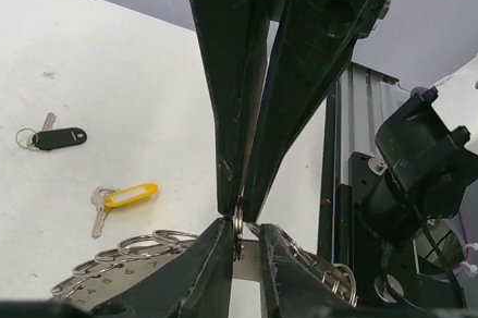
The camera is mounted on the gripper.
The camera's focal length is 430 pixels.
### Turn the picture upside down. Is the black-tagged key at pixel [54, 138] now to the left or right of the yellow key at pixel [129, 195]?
right

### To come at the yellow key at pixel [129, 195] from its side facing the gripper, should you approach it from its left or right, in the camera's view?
right

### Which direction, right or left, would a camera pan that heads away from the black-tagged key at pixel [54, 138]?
right

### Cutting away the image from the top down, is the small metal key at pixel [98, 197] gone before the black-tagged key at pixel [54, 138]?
no

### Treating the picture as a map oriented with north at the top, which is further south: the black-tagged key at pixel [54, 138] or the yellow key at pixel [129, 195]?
the yellow key

